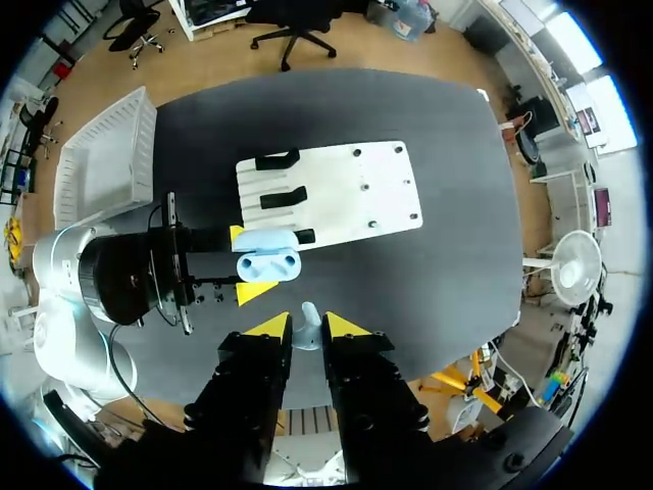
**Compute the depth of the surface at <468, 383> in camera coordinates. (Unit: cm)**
I'd estimate 60.6 cm.

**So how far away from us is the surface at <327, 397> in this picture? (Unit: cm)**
Depth: 34.3 cm.

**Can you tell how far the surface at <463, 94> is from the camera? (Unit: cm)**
The depth is 36.8 cm.

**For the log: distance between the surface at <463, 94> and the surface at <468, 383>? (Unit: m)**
About 1.094 m, straight-line.

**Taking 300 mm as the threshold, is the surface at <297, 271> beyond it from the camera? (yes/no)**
no

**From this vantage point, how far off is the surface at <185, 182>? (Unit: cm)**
The camera is 32.2 cm from the surface at <185, 182>.

